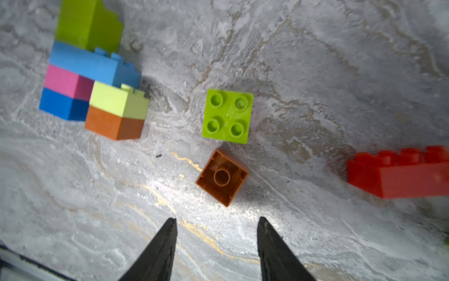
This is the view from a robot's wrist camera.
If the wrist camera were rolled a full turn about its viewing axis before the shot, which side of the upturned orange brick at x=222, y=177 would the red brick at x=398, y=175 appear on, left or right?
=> right
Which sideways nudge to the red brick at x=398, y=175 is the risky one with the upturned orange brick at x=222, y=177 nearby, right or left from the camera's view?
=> left
